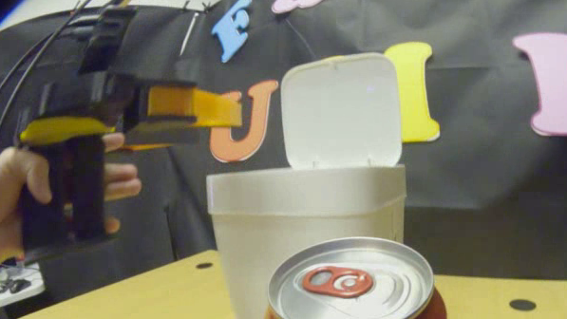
At what distance from the camera does pixel (264, 145) appear? -> 39.6 in
In terms of distance to the camera, which is greater: pixel (468, 121) or pixel (422, 12)? -> pixel (422, 12)
How far does the camera sit from pixel (293, 303)? -> 3.4 in
Where along the depth axis is pixel (224, 30), counting from the camera? -> 49.4 in
How far does the camera sit from pixel (217, 161)? -> 44.8 in
